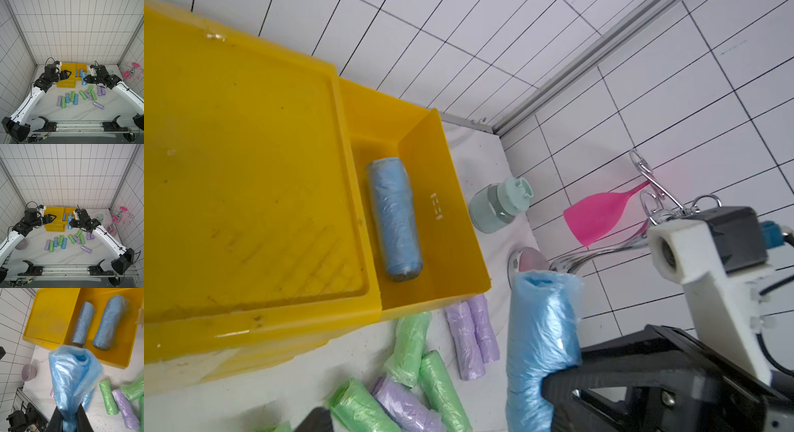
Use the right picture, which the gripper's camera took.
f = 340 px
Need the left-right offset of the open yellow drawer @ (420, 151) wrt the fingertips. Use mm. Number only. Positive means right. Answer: -13
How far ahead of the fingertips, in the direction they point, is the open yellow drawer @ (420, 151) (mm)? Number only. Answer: 295
